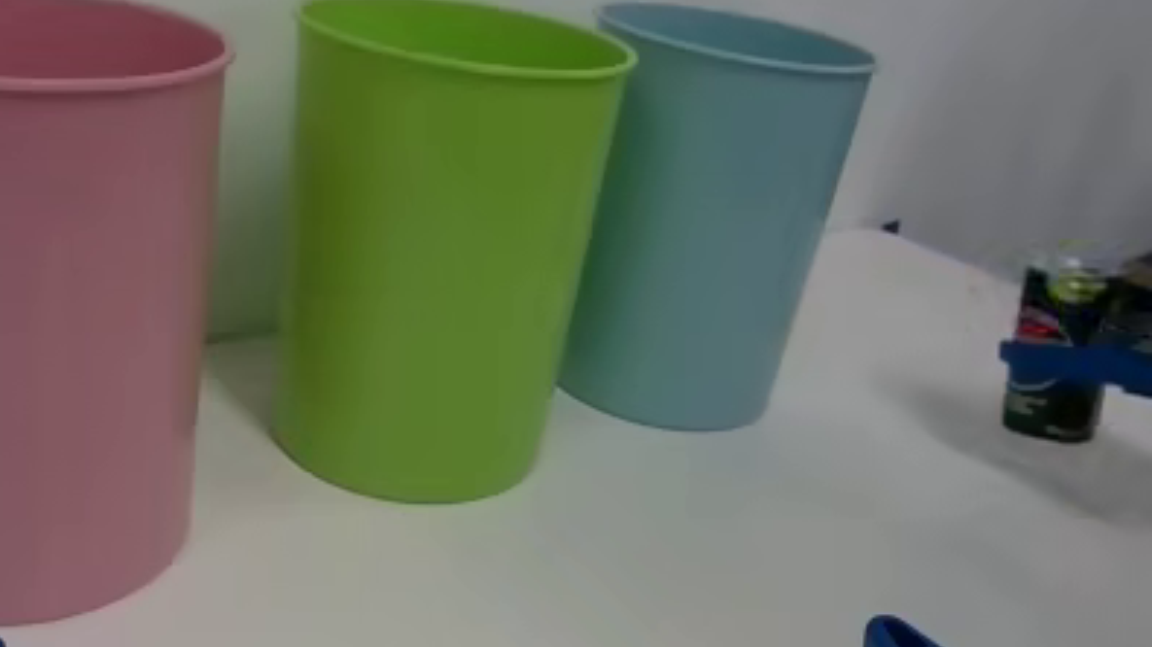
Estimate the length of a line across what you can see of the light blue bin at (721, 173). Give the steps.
True size ≈ 25.6 cm
Opposite edges: (685, 426), (739, 16)
Size in pixels = √((739 − 685)² + (426 − 16)²) = 414 px
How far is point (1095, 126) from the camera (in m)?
1.231
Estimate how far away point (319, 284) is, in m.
0.524
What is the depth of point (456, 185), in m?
0.478
